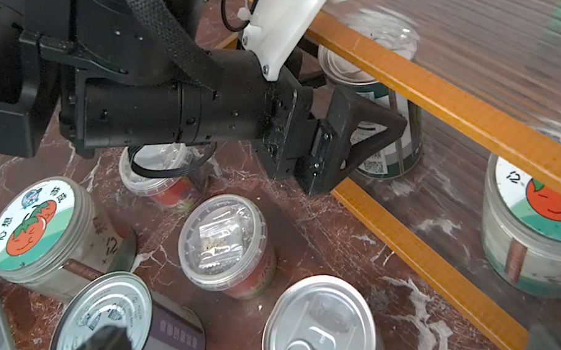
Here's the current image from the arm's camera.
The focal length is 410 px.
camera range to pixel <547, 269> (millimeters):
250
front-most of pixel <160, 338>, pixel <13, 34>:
pixel <13, 34>
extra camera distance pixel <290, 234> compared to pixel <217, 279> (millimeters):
71
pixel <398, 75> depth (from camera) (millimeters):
243
